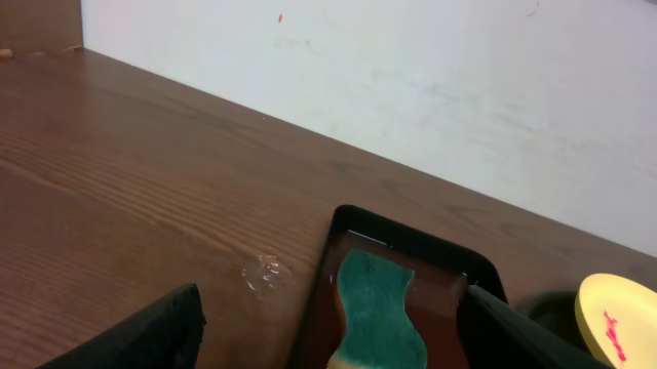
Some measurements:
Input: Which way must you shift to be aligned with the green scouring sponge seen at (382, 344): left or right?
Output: right
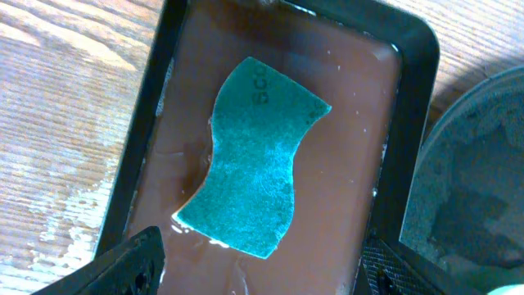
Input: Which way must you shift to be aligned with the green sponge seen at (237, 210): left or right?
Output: left
